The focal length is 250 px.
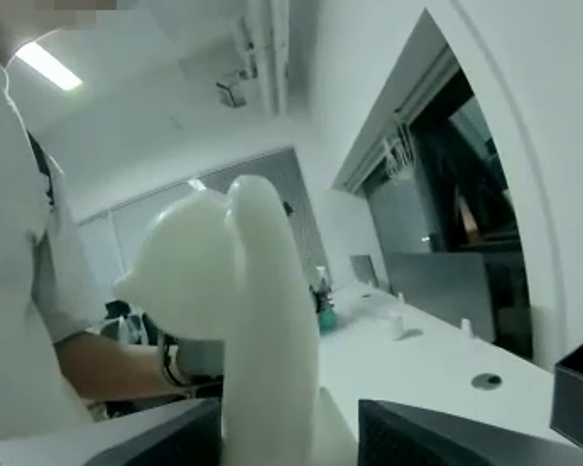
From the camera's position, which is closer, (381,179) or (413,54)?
(413,54)

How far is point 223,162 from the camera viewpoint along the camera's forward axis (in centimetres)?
261.7

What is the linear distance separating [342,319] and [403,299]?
0.303 m

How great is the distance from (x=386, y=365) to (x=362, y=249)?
6.530 feet

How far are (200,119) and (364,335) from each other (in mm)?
2735

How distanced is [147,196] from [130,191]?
223 millimetres

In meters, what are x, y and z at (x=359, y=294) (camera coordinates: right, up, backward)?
(0.441, -0.395, -1.586)

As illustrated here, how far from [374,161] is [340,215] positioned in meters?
0.843

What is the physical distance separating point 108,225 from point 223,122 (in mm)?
1722

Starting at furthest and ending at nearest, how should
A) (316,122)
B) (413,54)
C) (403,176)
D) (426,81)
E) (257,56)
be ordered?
(316,122), (257,56), (403,176), (426,81), (413,54)

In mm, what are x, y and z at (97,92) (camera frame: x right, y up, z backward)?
(-2235, 1720, -2415)

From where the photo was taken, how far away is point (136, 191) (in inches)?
101.22

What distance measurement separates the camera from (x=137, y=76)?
2450 millimetres

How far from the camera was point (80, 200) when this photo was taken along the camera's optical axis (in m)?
2.568

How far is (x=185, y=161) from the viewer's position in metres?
2.613

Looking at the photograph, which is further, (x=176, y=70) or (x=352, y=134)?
(x=176, y=70)

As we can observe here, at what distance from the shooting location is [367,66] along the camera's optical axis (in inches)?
44.80

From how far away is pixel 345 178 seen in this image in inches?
91.82

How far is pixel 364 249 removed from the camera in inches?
99.58

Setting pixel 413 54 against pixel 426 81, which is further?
pixel 426 81

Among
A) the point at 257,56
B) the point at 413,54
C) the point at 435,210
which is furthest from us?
the point at 257,56

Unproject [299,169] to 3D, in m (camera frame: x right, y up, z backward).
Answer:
(0.087, 0.658, -2.631)

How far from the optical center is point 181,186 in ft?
8.504
